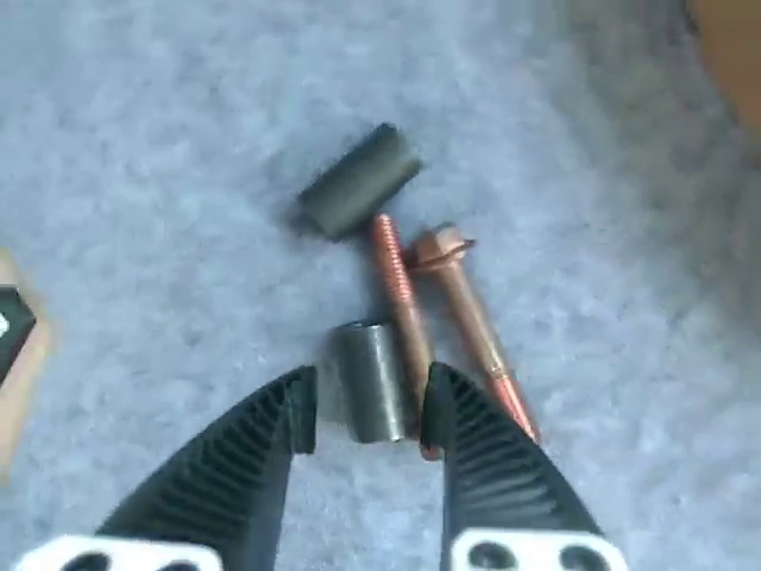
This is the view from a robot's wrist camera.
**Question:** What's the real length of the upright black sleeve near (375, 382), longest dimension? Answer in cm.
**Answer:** approx. 3.6 cm

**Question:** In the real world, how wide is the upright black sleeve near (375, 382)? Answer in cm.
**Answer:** approx. 2.0 cm

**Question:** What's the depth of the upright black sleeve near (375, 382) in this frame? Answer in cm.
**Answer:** approx. 15.8 cm

